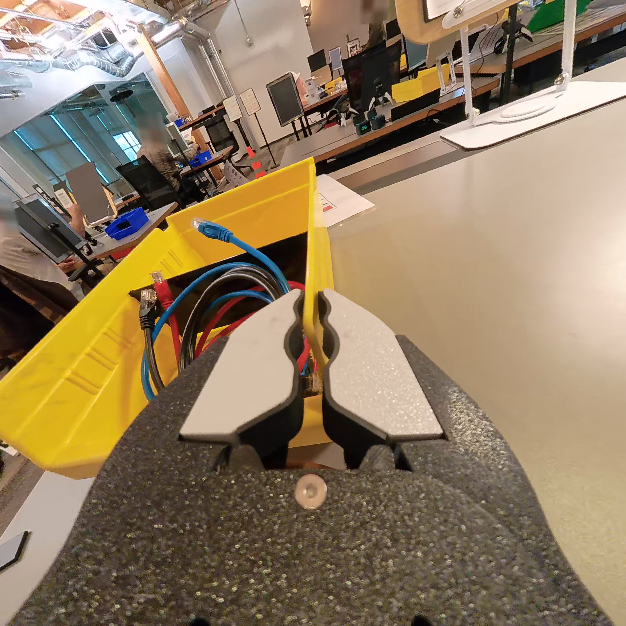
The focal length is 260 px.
- estimated depth of the surface at (602,194): 24.7 centimeters
- straight-line distance the surface at (19,296) to the surface at (141,394): 182.7 centimeters
- the surface at (19,296) depth: 139.7 centimeters
- camera depth of the surface at (580,351): 15.9 centimeters
- distance from camera to the surface at (141,394): 24.0 centimeters
